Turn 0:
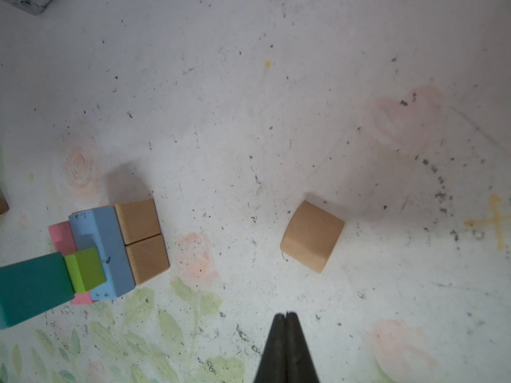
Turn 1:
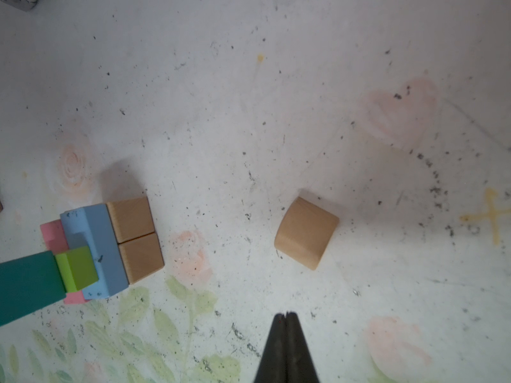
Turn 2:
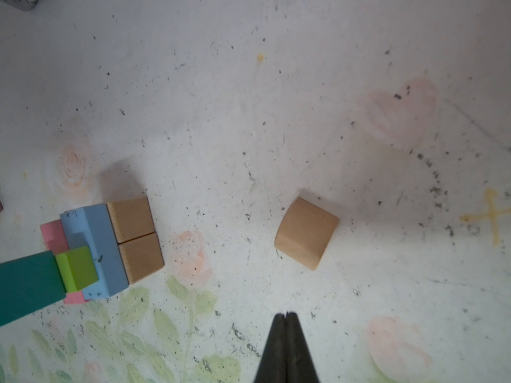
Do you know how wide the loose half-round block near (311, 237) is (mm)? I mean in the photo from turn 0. 29 mm
